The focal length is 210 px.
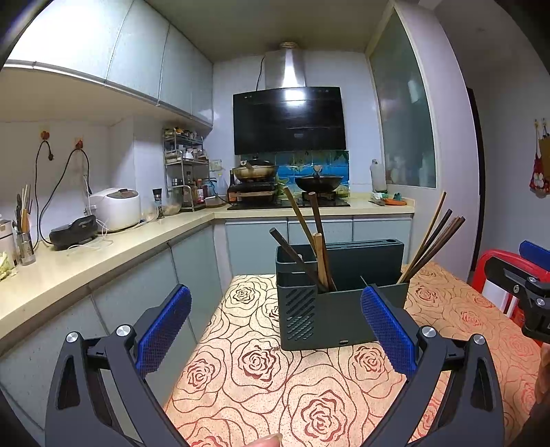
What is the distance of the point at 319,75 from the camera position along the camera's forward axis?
4.619ft

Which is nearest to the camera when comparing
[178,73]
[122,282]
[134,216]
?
[122,282]

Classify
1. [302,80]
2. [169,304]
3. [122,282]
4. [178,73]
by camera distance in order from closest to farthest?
[169,304] < [122,282] < [178,73] < [302,80]

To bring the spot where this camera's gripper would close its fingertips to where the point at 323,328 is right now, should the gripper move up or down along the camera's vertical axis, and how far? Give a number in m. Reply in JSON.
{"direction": "down", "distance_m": 0.119}

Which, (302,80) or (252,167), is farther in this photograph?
(302,80)

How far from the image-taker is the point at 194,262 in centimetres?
99.9

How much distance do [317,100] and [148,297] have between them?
5.268 ft

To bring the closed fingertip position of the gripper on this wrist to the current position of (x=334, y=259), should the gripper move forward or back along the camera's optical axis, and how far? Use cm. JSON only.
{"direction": "forward", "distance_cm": 18.2}

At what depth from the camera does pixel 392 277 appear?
12.35 inches

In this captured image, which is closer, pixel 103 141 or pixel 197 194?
pixel 103 141

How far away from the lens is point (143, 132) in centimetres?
103.4

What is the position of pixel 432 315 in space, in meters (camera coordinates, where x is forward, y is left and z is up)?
(0.323, -0.329, -0.181)

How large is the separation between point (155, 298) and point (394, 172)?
161.3cm

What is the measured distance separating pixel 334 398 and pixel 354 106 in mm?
1825

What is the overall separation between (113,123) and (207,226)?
938 millimetres

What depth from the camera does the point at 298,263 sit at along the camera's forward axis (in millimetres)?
251

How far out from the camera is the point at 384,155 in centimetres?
148.1

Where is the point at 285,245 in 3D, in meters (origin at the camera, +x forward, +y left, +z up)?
(0.236, -0.012, -0.019)

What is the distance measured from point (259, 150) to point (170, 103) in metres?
0.744

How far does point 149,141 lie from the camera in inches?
43.09

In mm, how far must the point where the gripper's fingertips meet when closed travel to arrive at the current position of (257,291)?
408

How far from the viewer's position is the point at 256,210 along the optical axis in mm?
1181

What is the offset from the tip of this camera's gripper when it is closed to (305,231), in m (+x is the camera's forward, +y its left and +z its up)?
(0.138, -0.040, 0.031)

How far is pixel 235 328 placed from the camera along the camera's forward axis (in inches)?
14.76

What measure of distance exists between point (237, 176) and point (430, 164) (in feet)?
3.862

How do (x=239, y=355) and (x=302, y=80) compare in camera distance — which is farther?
(x=302, y=80)

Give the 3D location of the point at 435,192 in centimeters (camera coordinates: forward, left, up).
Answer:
(79.9, -78.0, 17.5)
